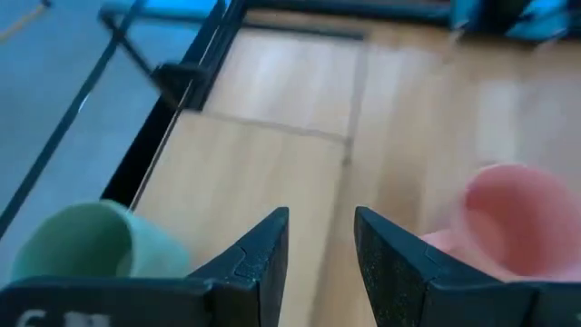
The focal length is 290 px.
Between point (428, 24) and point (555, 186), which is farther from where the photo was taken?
point (428, 24)

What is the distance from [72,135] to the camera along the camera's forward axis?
1350 millimetres

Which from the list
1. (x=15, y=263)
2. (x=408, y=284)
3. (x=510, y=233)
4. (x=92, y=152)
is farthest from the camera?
(x=92, y=152)

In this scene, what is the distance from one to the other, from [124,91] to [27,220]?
2.255 feet

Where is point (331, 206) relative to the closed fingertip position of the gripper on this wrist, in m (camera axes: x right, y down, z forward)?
(0.026, 0.019, 0.166)

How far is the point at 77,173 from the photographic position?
1265 mm

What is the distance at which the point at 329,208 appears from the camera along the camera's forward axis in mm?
275

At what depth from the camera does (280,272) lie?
0.271 feet

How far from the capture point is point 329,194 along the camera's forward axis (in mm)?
281

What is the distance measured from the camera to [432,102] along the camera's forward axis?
0.357 meters

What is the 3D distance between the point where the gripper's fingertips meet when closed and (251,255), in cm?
4.6

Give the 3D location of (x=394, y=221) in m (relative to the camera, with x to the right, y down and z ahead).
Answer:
(0.106, 0.057, 0.306)

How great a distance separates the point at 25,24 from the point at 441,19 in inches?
89.81

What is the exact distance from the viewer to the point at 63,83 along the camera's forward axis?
58.54 inches

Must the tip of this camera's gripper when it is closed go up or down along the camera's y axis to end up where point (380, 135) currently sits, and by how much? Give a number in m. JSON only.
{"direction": "up", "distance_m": 0.055}

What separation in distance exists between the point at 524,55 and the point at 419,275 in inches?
17.20

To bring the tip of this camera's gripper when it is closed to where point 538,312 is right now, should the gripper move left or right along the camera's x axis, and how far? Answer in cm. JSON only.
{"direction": "right", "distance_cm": 2.0}

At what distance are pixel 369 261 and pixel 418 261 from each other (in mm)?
25

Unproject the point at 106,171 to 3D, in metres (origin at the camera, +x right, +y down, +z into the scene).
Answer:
(-0.803, 0.021, 1.256)

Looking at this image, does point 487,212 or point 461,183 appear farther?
point 461,183

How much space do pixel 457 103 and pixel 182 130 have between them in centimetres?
32.5

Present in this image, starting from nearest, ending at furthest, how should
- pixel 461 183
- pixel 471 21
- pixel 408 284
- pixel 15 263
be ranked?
pixel 408 284 → pixel 15 263 → pixel 461 183 → pixel 471 21

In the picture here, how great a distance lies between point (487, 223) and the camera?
0.292 metres

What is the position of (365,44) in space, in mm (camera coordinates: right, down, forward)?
(100, -169, 405)

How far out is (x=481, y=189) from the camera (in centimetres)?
25.6

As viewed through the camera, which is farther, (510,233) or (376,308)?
(510,233)

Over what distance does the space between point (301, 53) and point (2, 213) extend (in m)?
1.522
